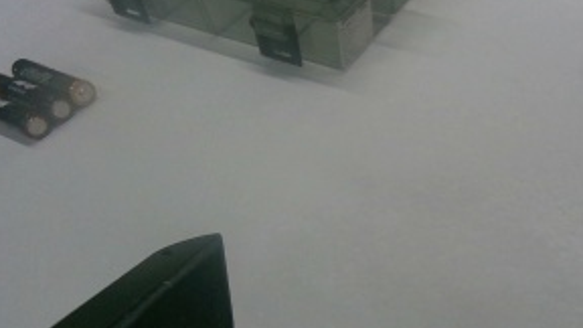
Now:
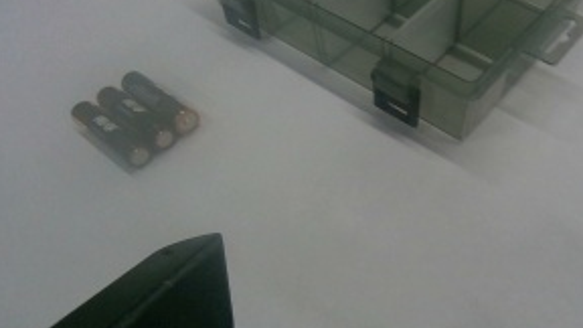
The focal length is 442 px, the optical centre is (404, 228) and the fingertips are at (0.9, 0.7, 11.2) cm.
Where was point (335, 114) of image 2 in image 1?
[227, 70]
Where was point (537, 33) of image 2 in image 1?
out of view
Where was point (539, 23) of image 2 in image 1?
out of view
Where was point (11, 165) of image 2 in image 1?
out of view
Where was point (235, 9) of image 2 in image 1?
out of view
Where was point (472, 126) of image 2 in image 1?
[351, 56]
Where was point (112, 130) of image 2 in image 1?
[4, 106]
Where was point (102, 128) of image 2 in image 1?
out of view
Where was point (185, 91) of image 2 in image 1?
[78, 71]
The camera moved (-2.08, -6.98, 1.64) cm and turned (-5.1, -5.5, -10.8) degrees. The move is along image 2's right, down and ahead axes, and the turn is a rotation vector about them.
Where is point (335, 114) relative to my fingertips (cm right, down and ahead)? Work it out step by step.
Match in image 1: (227, 70)
Lens distortion: small
Without the rotation = (227, 70) rotated by (5.1, 5.5, 10.8) degrees = (305, 3)
Disparity in y = 3 - 114 = -111 px
Pixels from centre = 3 - 228 = -225 px
Depth = (focal length · move down - pixels from centre · move ahead) / disparity = (442 · (-6.98) - (-225) · 1.64) / (-111) = (-3085.16 - (-369)) / (-111) = -2716.16 / (-111) = 24.5 cm
Right of the camera = (x - centre x) · depth / focal length = (335 - 404) · 24.5 / 442 = -3.8 cm
Down from the camera = (y - centre y) · depth / focal length = (114 - 228) · 24.5 / 442 = -6.3 cm
From the fingertips = (right, down, depth) - fingertips = (-3.8, -6.3, 24.5) - (0.9, 0.7, 11.2) = (-4.7, -7.0, 13.3) cm
Would closing now pinch that exact spot? no
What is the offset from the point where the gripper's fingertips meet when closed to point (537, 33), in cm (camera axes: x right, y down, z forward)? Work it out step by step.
Match in image 1: out of view, so can't triangulate
Estimated depth ≈ 21.5 cm
Right of the camera = (x - centre x) · depth / focal length = (537 - 404) · 21.5 / 442 = 6.5 cm
Down from the camera = (y - centre y) · depth / focal length = (33 - 228) · 21.5 / 442 = -9.5 cm
From the fingertips = (right, down, depth) - fingertips = (6.5, -9.5, 21.5) - (0.9, 0.7, 11.2) = (5.6, -10.2, 10.3) cm
Would closing now pinch that exact spot? no
